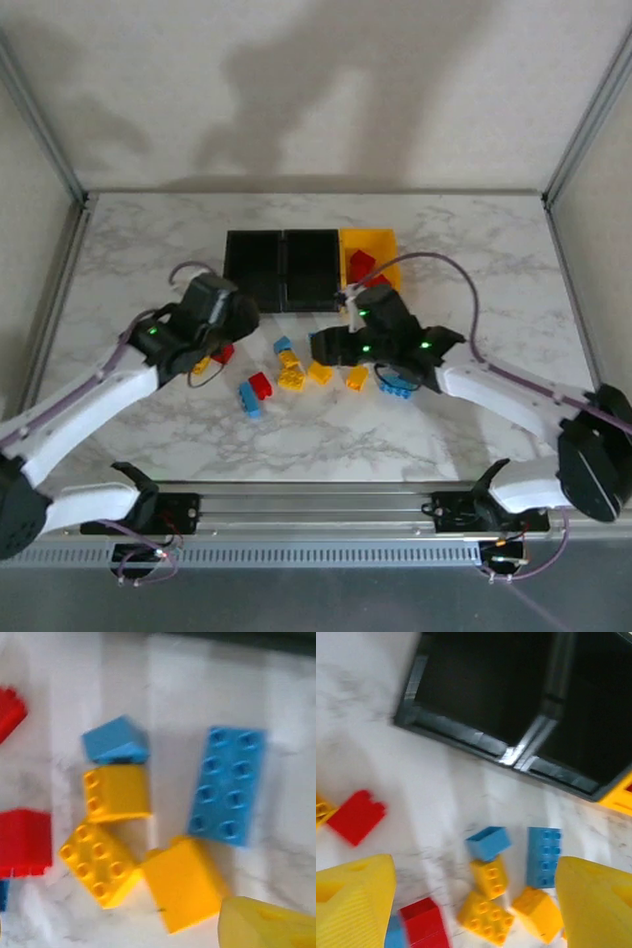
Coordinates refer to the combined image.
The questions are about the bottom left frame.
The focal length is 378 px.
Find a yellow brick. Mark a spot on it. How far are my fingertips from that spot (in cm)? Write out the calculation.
Where the fingertips would meet: at (109, 914), depth ≈ 9.3 cm
Yellow brick: at (100, 863), depth ≈ 22.4 cm
Ahead = object depth − fingertip depth = 22.4 − 9.3 = 13.1 cm
Right of the fingertips ≈ -0.5 cm
Down from the fingertips ≈ 2.0 cm
Straight-line distance = √(ahead² + right² + down²) = √(13.1² + (-0.5)² + 2.0²) = 13.3 cm
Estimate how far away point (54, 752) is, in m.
0.29
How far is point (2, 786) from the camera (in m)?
0.30
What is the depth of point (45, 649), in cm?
31.6
